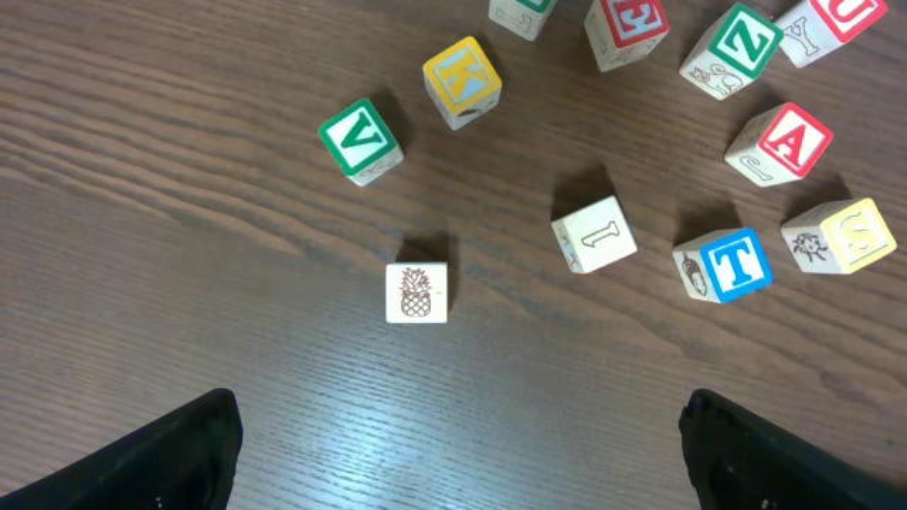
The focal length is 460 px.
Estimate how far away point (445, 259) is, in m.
0.26
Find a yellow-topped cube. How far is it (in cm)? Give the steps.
Location: (464, 84)
Edges: (434, 100), (491, 64)
Apparent span = sqrt((491 - 434)^2 + (100 - 64)^2) = 67 px
Physical span: about 3.3 cm
Depth = focal length * physical span / apparent span = 460 * 3.3 / 67 = 22.7 cm
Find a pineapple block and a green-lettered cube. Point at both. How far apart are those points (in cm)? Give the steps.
Pineapple block: at (414, 281), depth: about 22.8 cm
Green-lettered cube: at (357, 136), depth: about 22.9 cm
Difference in the image plane: about 7.7 cm
Depth difference = 22.9 - 22.8 = 0.1 cm
Distance = sqrt(difference in the image plane^2 + depth difference^2) = sqrt(7.7^2 + 0.1^2) = 7.7 cm
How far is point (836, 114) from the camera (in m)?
0.26
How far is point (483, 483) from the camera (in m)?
0.26
